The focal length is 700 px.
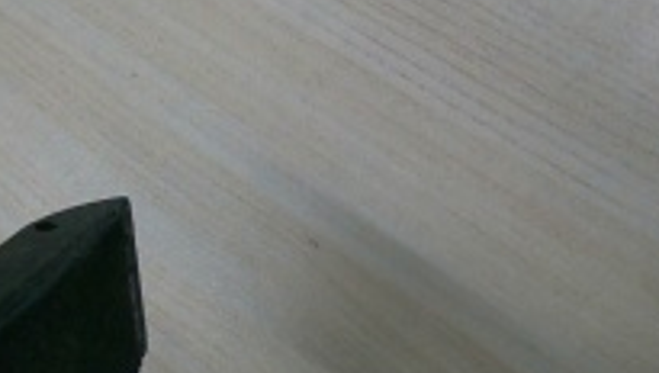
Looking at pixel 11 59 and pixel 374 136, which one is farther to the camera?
pixel 11 59

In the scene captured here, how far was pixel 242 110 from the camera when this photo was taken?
0.135m

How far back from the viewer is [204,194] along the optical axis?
0.135m

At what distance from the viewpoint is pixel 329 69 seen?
13.0 cm

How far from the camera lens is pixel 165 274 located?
136 mm

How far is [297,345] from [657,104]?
75 mm

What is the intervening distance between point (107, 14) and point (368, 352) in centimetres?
8.5

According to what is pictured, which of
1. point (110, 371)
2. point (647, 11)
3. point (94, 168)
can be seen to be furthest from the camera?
point (94, 168)

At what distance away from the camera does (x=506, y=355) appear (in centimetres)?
11.6

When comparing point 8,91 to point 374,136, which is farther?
point 8,91

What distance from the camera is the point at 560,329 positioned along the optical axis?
114 mm

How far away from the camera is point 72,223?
8.5cm

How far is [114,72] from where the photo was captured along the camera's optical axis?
0.144 meters

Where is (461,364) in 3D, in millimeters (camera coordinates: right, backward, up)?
(23, -118, -31)

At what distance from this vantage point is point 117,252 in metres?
0.088

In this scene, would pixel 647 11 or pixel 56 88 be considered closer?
pixel 647 11

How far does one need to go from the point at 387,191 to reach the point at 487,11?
0.121 feet

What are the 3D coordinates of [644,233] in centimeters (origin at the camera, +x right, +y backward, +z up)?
(5.2, -11.1, -0.8)

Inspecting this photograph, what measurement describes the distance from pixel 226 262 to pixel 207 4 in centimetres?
5.0

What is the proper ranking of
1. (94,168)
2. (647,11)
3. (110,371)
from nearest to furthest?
(110,371) < (647,11) < (94,168)

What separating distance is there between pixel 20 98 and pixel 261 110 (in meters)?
0.053

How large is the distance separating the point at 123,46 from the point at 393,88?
56 mm

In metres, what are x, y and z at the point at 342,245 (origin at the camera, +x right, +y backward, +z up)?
(0.003, -0.126, -0.011)
